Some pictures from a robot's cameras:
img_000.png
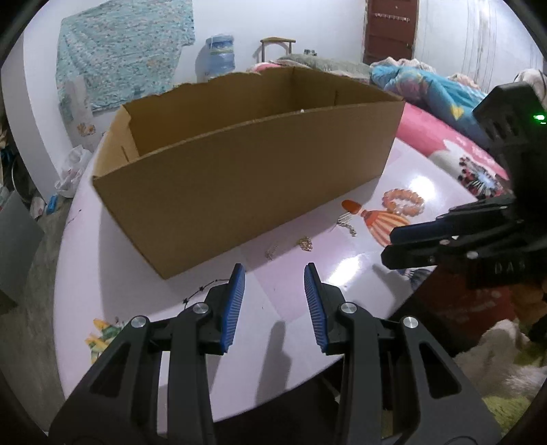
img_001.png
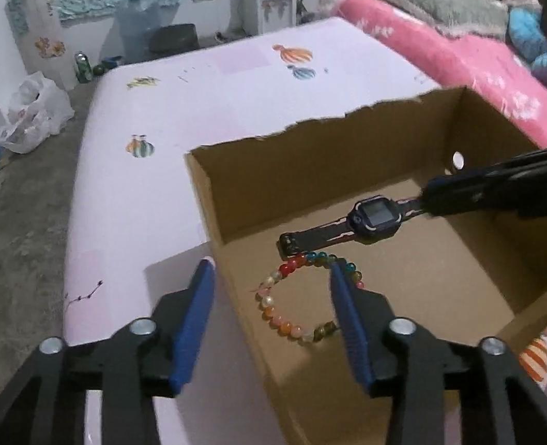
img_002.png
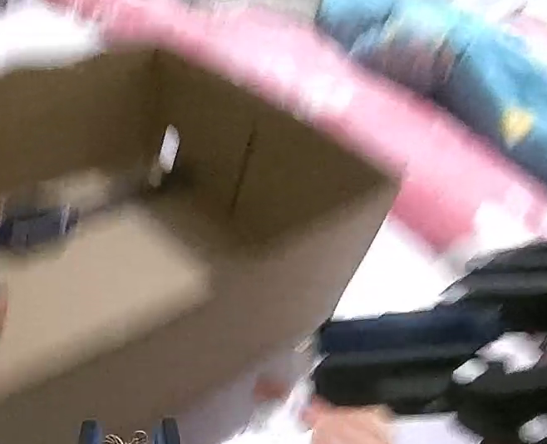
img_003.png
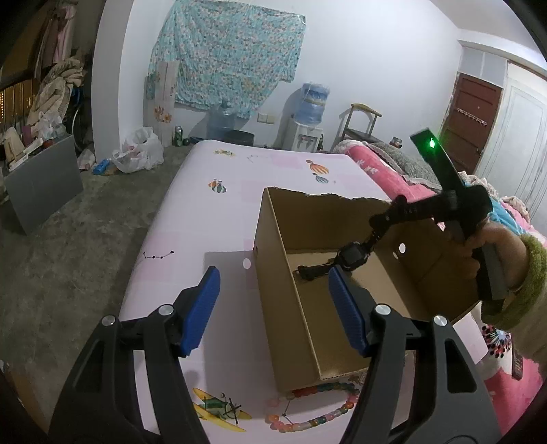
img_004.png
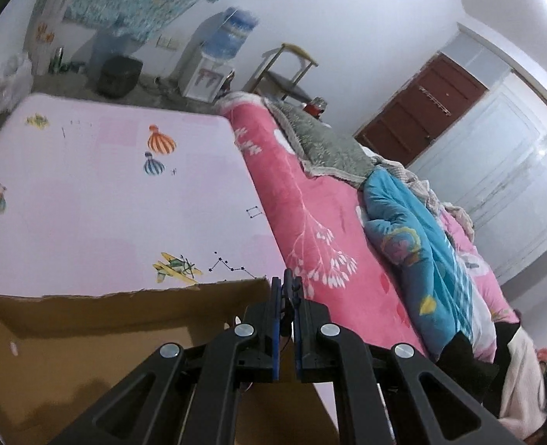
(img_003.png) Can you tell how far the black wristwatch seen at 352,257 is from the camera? 26.2 cm.
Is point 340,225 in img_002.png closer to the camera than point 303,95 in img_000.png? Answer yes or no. Yes.
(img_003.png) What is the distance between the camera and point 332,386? 17.4 cm.
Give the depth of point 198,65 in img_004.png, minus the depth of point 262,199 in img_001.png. 101.7 cm.
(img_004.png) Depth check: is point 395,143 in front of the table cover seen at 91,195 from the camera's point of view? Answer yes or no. No.
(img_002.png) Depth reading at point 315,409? 28.5 cm.
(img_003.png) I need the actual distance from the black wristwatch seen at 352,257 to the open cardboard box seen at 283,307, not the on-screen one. 13.8 cm.
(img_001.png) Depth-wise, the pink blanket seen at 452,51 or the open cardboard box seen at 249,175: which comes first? The open cardboard box.
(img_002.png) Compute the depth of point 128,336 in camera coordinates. 15.1 cm.
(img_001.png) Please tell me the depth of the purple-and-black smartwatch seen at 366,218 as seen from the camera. 30.8 cm.
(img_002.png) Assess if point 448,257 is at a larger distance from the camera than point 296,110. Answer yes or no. Yes.
